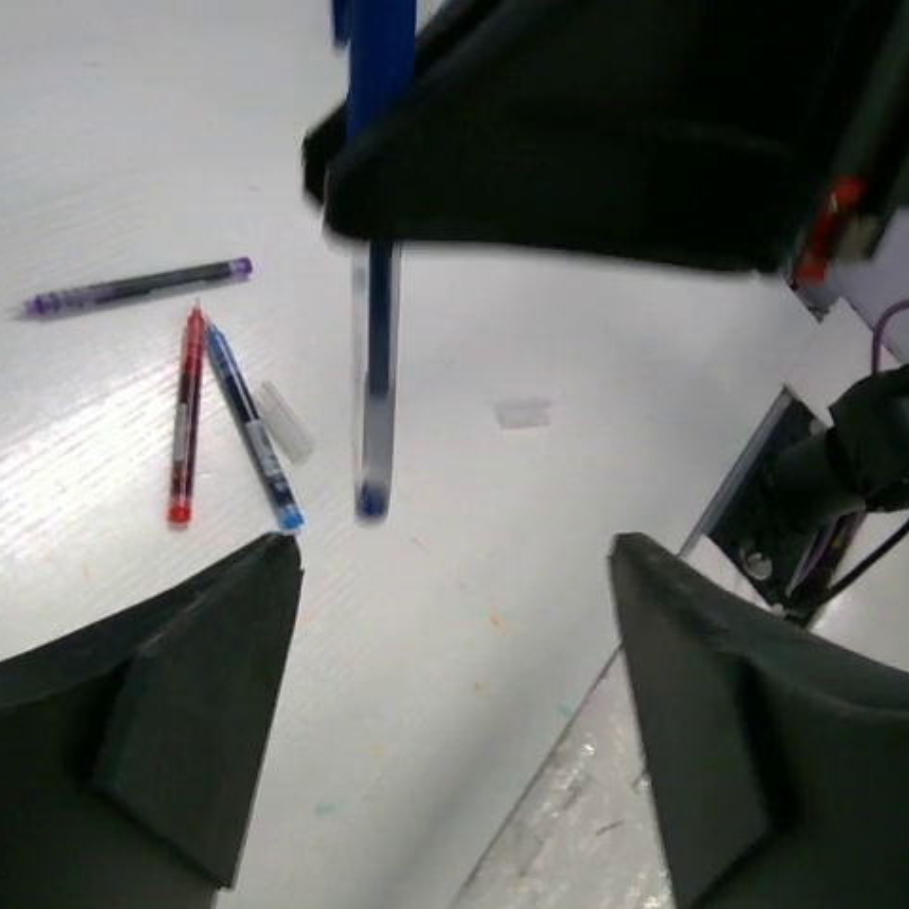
**If the gripper moved a little to the left in this view, would it get closer to the dark pen at (135,290)?
a) yes b) no**
a

**Suppose the dark pen at (135,290) was the goal and the gripper had been traveling to the right as the camera sees it. Has it overshot or stopped short?
a) overshot b) stopped short**
a

**Seen from the camera, to align the gripper with the red pen at (182,417), should I move the red pen at (182,417) right or left?
a) left b) right**
b

